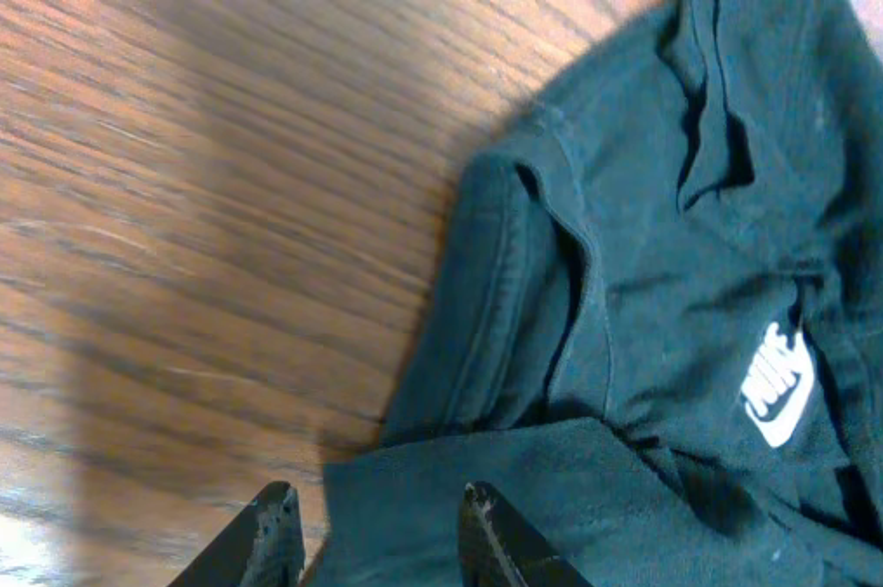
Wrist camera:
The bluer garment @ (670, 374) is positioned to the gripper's right.
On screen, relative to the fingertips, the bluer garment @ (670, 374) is higher.
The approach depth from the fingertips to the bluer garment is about 7 cm.
